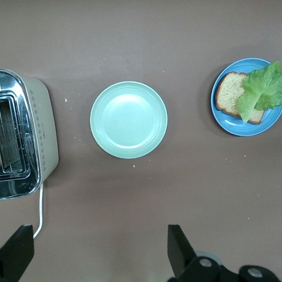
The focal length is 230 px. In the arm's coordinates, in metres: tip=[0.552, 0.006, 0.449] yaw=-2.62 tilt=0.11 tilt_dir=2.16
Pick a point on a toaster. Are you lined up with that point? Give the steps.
Toaster: pixel (40, 130)
Where the gripper would land: (110, 132)
Error right in the picture: about -0.140 m
Error up in the picture: about 0.030 m
Picture right, in the arm's axes = (cos(yaw), sin(yaw)) = (cos(-2.62), sin(-2.62)) = (-0.867, -0.498)
Picture up, in the arm's axes = (-sin(yaw), cos(yaw)) = (0.498, -0.867)
Move = error right * picture right + error up * picture up = -0.140 * (-0.867, -0.498) + 0.030 * (0.498, -0.867) = (0.136, 0.044) m
New position = tip + move = (0.552, 0.006) + (0.136, 0.044) = (0.688, 0.050) m
Length of the move = sqrt(0.136^2 + 0.044^2) = 0.143 m
Lined up (within 0.02 m)? 0.143 >= 0.02, so no
